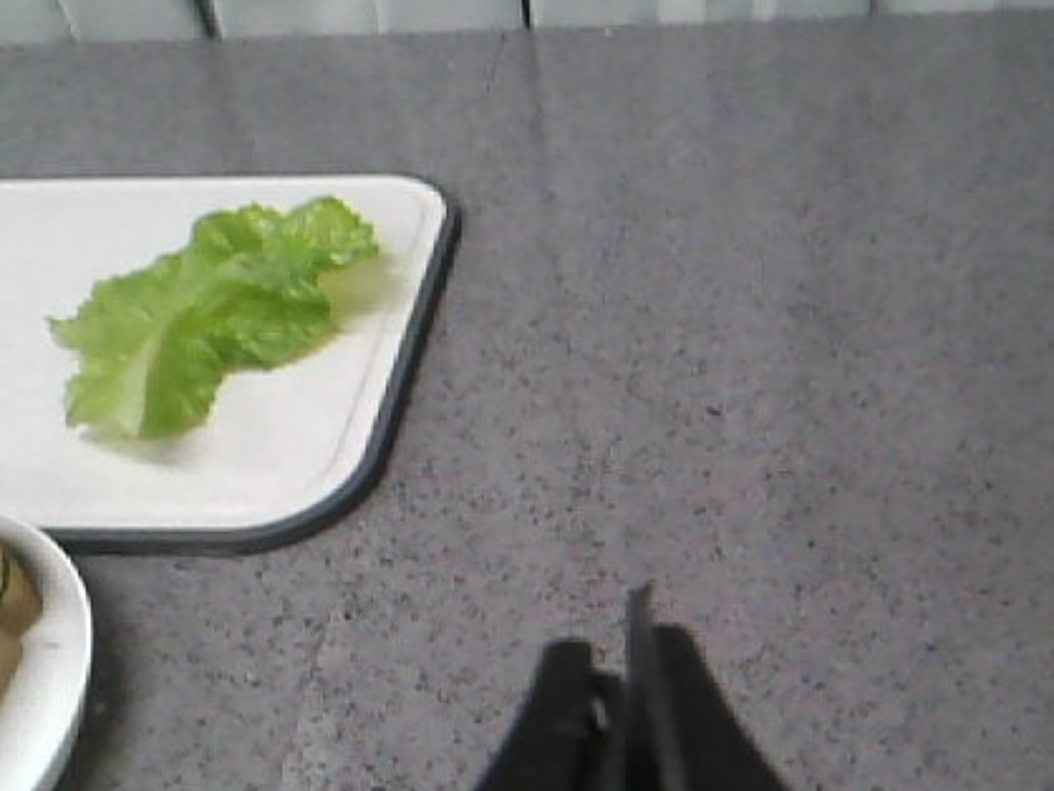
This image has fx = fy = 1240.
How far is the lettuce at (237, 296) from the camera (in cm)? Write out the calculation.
Physical size ≈ 13.7 cm
Opposite edges: (66, 404), (361, 220)
Size in pixels = √((361 − 66)² + (404 − 220)²) = 348 px
Depth = focal length × physical size / size in pixels = 1240 × 13.7 / 348 = 48.8 cm
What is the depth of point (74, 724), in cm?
34.9
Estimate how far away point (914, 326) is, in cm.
48.9
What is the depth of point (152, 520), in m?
0.424
